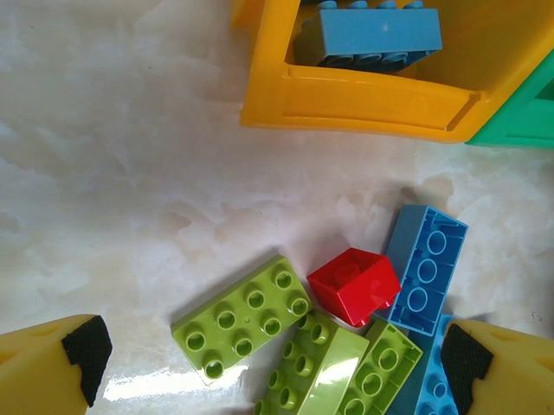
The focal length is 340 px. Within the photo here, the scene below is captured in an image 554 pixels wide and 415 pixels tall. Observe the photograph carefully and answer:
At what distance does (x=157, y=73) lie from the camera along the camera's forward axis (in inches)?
6.06

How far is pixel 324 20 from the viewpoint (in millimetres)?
143

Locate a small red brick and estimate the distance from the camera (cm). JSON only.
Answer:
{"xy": [355, 284], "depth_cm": 15.5}

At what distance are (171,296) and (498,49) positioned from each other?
0.608 feet

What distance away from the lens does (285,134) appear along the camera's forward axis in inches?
6.88

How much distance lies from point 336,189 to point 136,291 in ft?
0.369

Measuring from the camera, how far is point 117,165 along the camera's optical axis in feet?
0.491

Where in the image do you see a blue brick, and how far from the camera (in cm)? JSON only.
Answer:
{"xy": [427, 267], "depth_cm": 18.3}

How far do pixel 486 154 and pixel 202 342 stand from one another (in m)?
0.208

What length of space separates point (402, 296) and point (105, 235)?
15.0 centimetres

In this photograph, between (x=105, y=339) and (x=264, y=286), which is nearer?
(x=105, y=339)

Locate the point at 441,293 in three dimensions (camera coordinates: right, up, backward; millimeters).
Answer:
(92, -45, -182)

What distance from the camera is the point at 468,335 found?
0.270 ft

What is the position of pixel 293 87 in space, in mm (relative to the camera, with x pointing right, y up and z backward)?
(9, 47, -130)

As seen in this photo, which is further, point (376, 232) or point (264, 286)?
point (376, 232)

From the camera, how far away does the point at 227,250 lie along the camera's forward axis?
0.547 ft

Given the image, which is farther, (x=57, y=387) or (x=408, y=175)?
(x=408, y=175)

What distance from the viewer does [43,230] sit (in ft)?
0.464

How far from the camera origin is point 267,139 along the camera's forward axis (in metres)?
0.172
